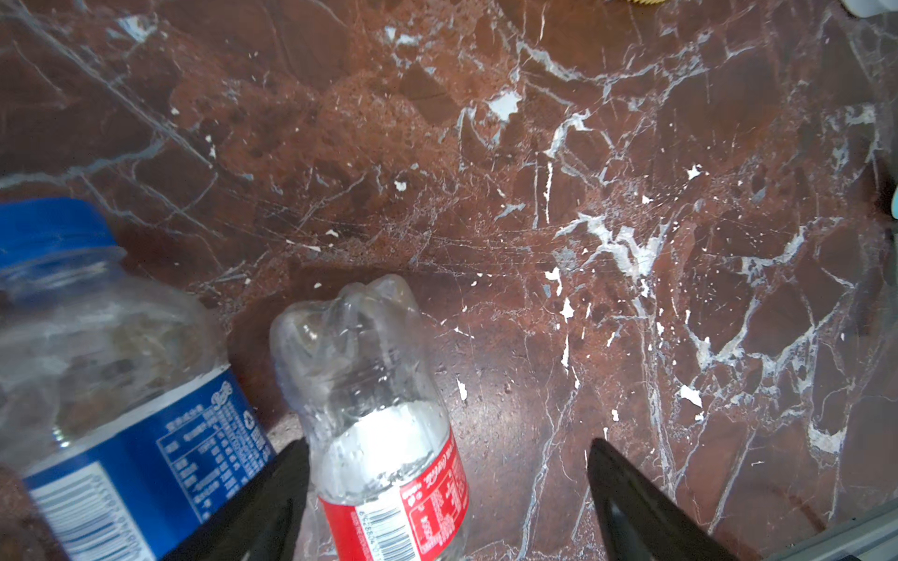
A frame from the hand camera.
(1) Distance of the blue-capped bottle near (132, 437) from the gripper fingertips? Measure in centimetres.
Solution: 9.2
